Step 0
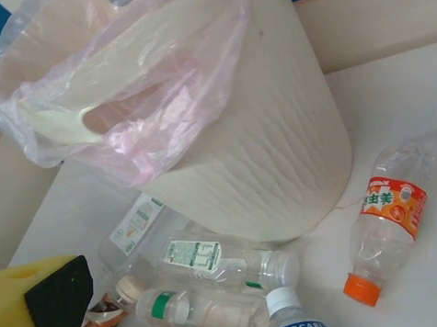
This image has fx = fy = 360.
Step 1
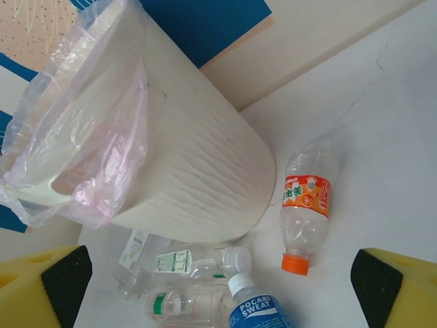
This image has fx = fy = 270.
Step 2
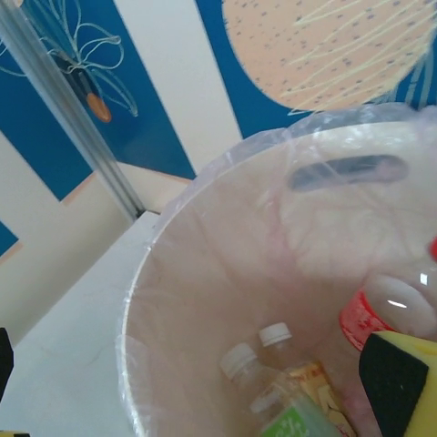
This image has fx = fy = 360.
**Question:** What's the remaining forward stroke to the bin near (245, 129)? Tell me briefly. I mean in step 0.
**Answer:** Around 7.3 in forward.

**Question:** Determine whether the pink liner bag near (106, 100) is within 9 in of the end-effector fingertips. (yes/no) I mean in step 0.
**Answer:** Yes

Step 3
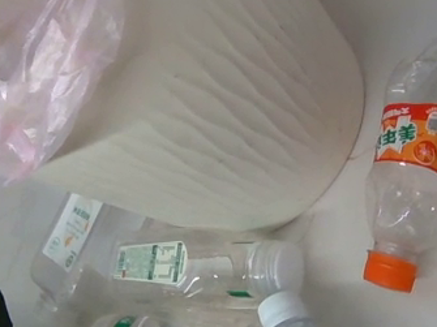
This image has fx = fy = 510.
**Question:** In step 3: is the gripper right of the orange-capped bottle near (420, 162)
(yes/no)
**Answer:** No

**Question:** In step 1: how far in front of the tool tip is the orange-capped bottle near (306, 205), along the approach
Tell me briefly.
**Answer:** About 7.2 in along the axis.

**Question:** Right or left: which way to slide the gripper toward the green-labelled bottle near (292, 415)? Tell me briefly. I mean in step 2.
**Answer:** For the green-labelled bottle near (292, 415), it's right.

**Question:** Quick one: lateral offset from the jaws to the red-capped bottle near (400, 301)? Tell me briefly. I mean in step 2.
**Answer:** Just about 7.3 in right.

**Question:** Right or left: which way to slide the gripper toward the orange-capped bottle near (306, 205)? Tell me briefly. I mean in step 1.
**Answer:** I'm going with right.

